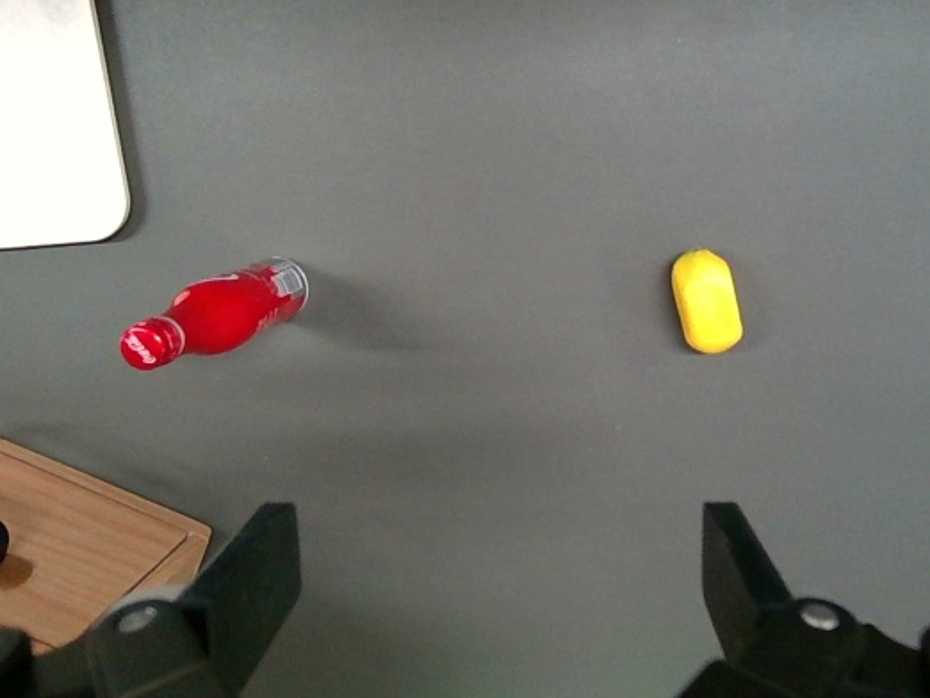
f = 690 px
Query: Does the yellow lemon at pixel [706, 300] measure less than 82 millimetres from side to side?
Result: Yep
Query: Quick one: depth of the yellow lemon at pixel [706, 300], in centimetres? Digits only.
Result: 51.1
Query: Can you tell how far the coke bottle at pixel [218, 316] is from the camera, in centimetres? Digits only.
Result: 44.0
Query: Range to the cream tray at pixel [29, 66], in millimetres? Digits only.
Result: 541
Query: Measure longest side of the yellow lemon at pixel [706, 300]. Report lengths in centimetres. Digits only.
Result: 8.2
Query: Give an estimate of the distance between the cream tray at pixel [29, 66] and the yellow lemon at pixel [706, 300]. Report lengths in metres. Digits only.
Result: 0.562
